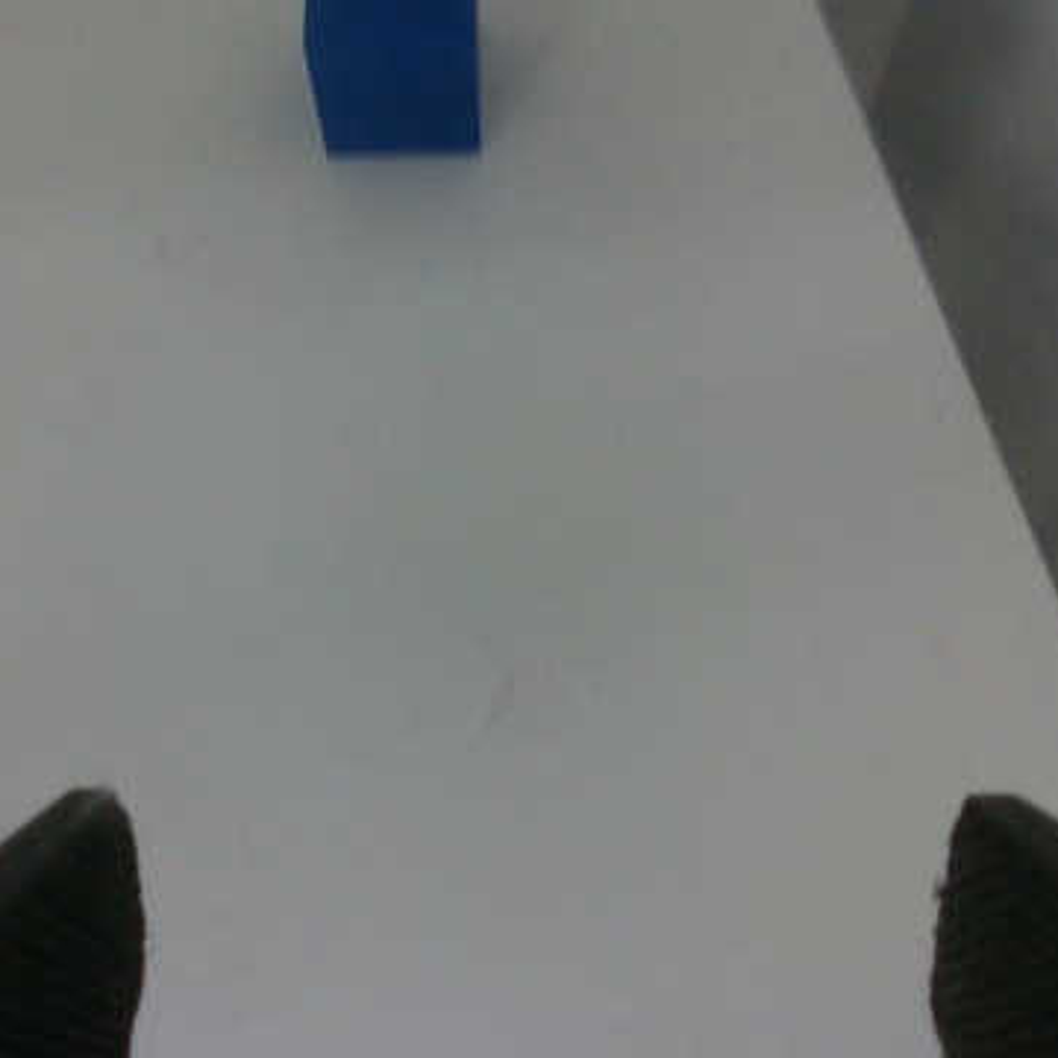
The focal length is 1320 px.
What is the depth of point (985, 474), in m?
0.38
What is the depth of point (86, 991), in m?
0.11
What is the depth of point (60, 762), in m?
0.36
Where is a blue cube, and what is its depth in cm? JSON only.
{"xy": [392, 54], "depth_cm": 38.2}
